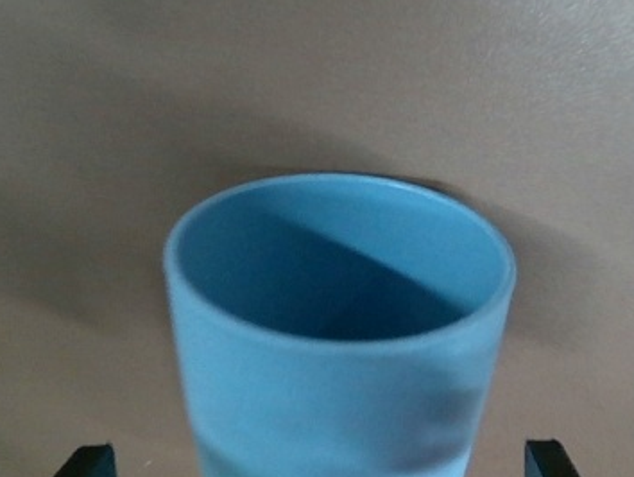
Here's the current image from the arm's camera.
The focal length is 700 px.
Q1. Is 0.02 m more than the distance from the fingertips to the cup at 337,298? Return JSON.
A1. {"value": false}

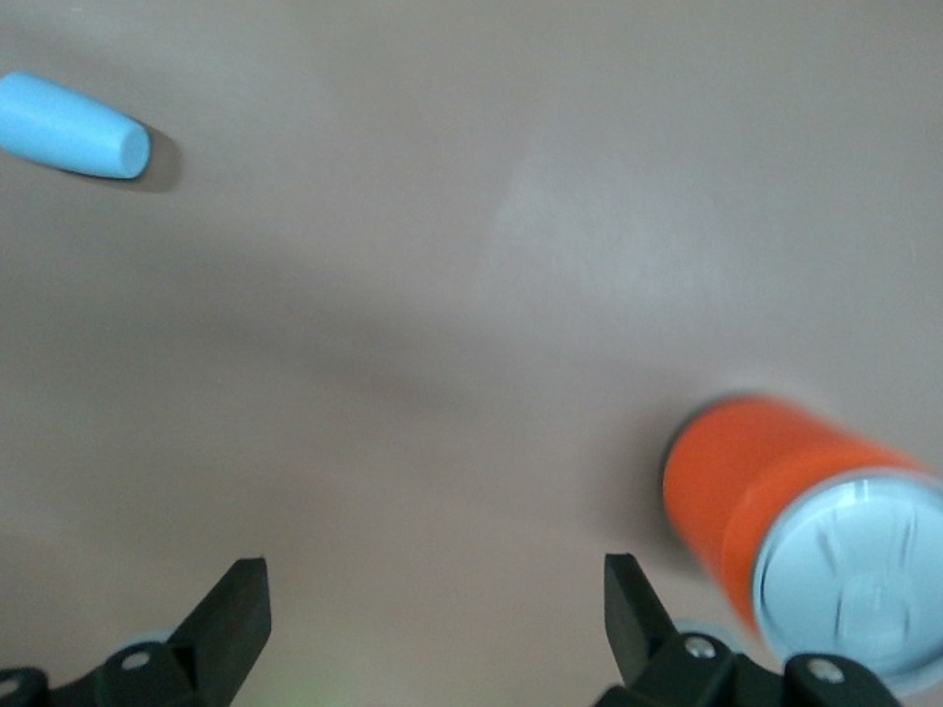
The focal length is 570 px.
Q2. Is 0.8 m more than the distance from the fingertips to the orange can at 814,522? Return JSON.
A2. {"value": true}

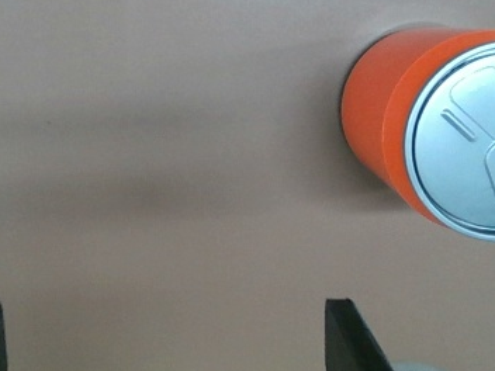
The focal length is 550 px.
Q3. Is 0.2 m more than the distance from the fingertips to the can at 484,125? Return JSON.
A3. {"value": false}

